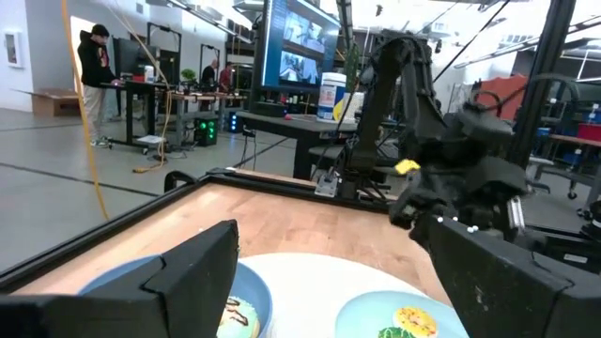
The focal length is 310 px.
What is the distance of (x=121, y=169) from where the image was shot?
3.787m

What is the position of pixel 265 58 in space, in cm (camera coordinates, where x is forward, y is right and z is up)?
(129.0, -16.0, 48.2)

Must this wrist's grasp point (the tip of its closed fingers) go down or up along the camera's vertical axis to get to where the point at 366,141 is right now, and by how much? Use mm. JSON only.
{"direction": "up", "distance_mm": 91}

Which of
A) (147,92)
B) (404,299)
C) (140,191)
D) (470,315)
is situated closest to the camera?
(470,315)

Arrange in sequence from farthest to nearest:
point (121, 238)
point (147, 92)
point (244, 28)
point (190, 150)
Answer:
point (244, 28) > point (190, 150) > point (147, 92) > point (121, 238)

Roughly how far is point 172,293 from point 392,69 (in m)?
0.619

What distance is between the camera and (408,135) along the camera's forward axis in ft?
1.569

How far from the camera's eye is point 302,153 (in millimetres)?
1232

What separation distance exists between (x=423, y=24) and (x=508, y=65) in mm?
1544

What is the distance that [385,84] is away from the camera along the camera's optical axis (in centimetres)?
62.5

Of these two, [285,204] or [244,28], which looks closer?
[285,204]

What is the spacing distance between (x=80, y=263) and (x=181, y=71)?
5.693 metres

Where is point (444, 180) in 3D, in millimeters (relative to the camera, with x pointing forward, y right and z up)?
(402, 188, -12)

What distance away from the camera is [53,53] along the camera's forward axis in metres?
5.348

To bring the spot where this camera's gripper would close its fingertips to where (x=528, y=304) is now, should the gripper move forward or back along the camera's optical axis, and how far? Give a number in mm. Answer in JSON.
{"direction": "back", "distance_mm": 46}

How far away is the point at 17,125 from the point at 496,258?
6930 mm

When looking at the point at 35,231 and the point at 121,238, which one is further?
the point at 35,231

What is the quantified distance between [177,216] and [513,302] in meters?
0.620

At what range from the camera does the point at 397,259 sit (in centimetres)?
54.6

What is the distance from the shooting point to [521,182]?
1.133 feet

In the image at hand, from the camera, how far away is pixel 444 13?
5194 millimetres

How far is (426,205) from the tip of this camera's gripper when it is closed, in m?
0.272

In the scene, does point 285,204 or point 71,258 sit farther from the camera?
point 285,204

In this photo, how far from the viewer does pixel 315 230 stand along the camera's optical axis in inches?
24.58

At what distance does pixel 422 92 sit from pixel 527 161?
382 mm

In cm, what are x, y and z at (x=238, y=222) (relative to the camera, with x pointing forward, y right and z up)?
(61.4, -12.9, -10.3)

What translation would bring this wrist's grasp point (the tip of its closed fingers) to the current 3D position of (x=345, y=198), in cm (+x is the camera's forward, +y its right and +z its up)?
(67.9, 9.9, -5.0)
